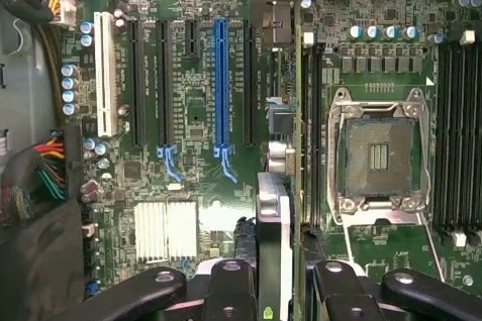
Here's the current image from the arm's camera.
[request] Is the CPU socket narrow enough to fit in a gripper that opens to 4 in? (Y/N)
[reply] Y
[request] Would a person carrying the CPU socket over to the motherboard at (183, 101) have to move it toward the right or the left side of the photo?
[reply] left
